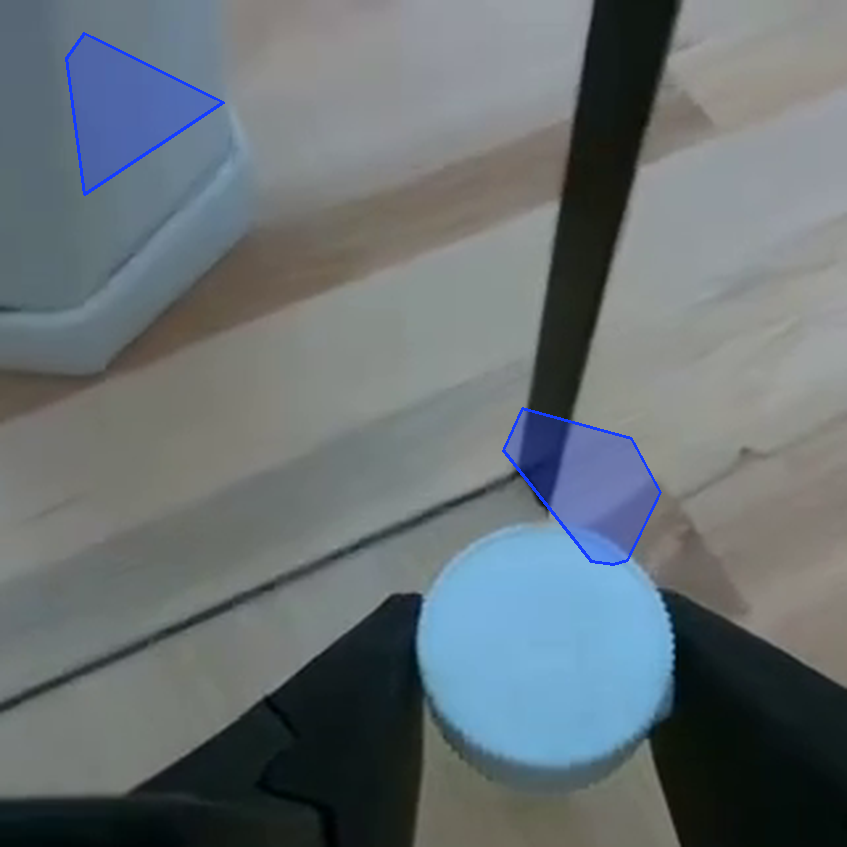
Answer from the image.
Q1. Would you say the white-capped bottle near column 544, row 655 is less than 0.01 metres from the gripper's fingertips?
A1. No

